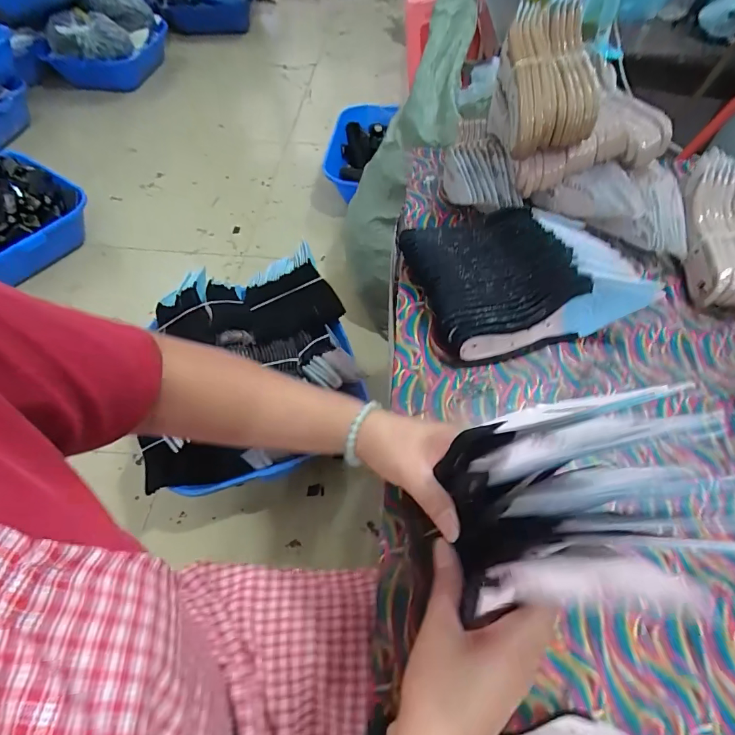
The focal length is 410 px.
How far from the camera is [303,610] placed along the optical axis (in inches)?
17.25

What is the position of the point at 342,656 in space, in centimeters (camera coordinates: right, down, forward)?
(-2.3, 28.7, 41.1)

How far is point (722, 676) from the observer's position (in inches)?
12.40

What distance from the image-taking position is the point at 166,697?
0.696 ft

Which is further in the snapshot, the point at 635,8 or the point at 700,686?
the point at 635,8

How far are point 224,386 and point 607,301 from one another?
41.9 centimetres

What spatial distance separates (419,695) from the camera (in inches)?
9.67

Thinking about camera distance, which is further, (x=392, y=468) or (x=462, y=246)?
(x=462, y=246)

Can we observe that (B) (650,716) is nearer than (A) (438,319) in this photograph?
Yes

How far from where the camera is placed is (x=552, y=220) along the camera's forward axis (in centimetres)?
51.8

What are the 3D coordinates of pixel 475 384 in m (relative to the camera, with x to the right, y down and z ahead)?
(0.127, 0.020, 0.473)

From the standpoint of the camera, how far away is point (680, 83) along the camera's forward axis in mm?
998

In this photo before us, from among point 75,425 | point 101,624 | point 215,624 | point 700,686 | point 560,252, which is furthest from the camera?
point 560,252

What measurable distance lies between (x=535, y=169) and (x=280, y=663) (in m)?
0.65

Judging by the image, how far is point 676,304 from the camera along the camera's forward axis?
0.53 m

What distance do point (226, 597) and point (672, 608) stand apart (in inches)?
16.67

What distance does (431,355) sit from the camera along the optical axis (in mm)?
490

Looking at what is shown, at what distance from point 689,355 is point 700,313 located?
0.260 feet

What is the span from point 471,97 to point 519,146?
0.65 meters

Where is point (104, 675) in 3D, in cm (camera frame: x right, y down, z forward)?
(-11.2, 13.2, 18.1)

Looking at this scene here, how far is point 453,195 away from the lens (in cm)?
65.5

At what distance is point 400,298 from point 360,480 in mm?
669

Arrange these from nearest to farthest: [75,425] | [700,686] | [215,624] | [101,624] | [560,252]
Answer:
1. [101,624]
2. [75,425]
3. [700,686]
4. [215,624]
5. [560,252]
